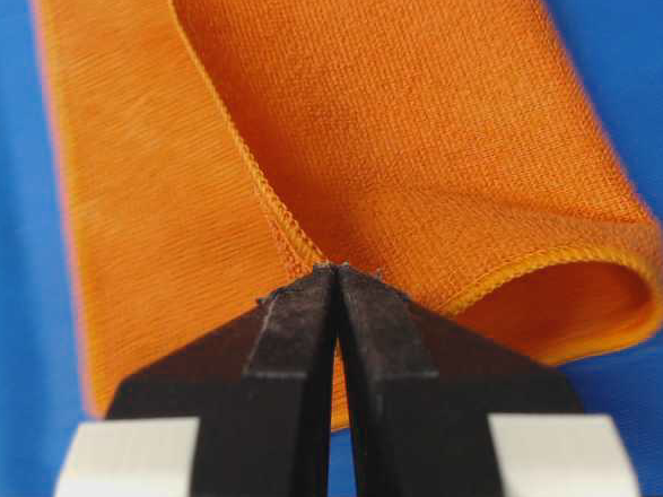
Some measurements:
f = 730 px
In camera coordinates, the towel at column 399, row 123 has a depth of 209 mm.
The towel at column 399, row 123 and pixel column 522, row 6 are 54 mm apart.
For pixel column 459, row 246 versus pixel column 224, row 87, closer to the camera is pixel column 459, row 246.
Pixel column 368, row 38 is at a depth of 222 mm.
